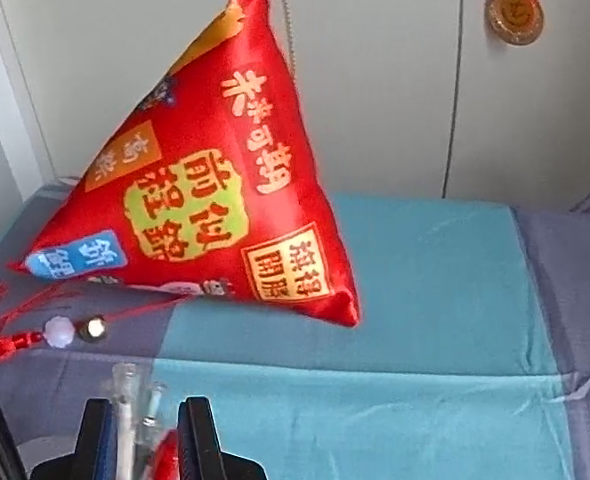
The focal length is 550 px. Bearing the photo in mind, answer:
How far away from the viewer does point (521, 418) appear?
288 millimetres

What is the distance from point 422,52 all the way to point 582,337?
14.03 inches

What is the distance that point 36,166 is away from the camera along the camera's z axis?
0.68 m

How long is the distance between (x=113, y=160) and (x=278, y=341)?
146 millimetres

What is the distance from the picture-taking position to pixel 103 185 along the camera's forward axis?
28.7cm

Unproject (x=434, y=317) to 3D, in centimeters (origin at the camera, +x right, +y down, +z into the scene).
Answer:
(9.3, 4.8, 34.9)

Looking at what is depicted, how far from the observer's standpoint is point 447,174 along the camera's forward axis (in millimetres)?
664

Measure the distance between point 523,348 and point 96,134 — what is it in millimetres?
560

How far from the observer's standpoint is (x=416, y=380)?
31.0 cm

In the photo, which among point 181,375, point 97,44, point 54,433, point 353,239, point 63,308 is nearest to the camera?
point 54,433

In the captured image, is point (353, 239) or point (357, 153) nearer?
point (353, 239)

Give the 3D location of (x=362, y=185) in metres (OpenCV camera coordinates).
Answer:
(0.086, -0.067, 0.684)

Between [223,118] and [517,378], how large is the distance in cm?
22.8

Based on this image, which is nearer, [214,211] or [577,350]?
[214,211]

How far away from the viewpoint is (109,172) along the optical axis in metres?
0.29

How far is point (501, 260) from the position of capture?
1.278 ft

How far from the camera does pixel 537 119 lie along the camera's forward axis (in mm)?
602

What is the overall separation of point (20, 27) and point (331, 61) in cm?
36.9

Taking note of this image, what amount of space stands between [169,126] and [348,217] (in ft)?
0.61

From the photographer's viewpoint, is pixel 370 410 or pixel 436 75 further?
pixel 436 75

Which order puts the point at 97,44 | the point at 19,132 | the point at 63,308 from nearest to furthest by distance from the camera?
the point at 63,308, the point at 97,44, the point at 19,132

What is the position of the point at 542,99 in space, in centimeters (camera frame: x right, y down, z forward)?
(29.8, -16.2, 58.5)

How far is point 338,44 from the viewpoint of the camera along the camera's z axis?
0.57 meters
